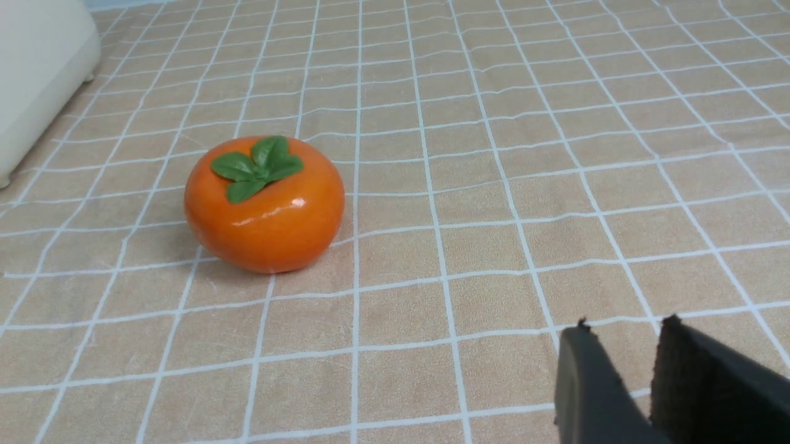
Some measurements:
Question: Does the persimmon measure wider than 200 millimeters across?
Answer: No.

